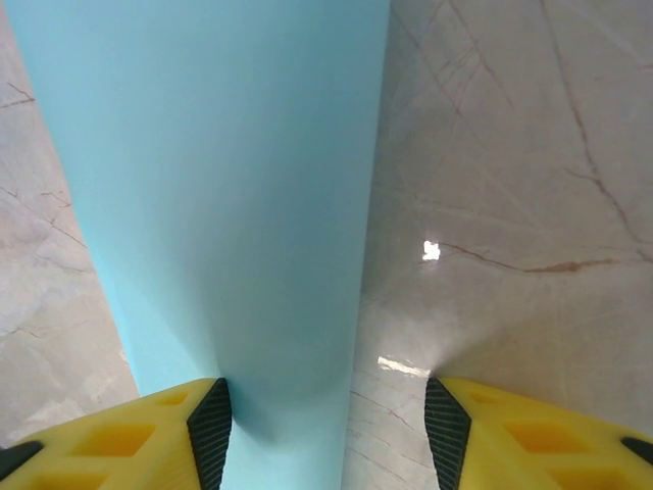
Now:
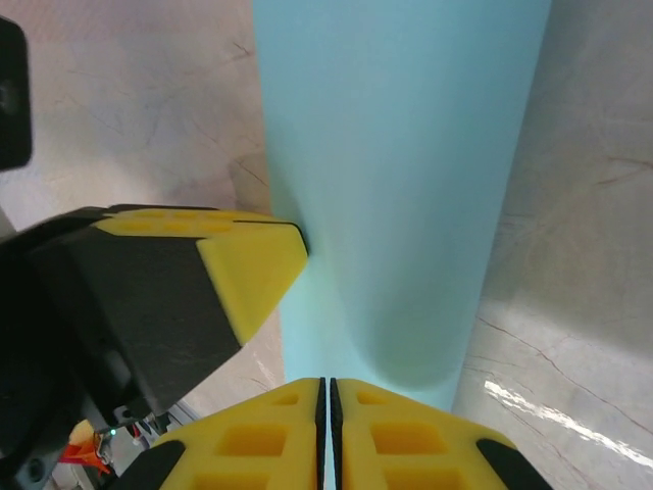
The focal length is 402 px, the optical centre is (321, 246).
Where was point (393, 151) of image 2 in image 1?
[217, 223]
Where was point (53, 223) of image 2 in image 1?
moved
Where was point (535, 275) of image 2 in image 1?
[376, 344]
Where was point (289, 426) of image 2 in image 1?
on the gripper
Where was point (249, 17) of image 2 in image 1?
[21, 56]
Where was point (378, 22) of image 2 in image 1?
[176, 84]
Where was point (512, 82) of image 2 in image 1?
[326, 161]
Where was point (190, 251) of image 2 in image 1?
moved
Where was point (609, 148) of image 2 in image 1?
[424, 231]
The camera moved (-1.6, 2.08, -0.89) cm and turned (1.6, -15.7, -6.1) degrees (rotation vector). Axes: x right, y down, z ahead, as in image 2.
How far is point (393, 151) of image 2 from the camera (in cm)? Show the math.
Same point in image 1: (217, 223)
Lens distortion: small
With the camera's turn undone = (217, 223) rotated by (-1.6, 15.7, 6.1) degrees = (332, 230)
Parallax in y = 230 - 151 = 79 px
Pixels from centre = 230 - 246 = -16 px
Depth = (focal length × move down - pixels from centre × move ahead) / parallax = (402 × 2.08 - (-16) × (-0.89)) / 79 = (836.16 - 14.24) / 79 = 821.92 / 79 = 10.4 cm
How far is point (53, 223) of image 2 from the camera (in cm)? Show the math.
Same point in image 1: it moved, so can't triangulate
Depth ≈ 12.7 cm
